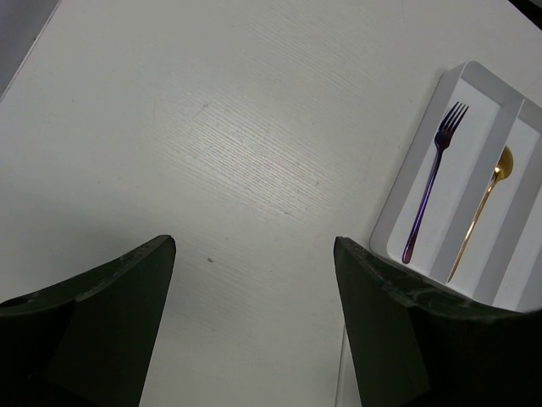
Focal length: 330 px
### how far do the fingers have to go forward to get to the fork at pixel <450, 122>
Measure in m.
0.277m

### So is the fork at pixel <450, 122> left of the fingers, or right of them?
right

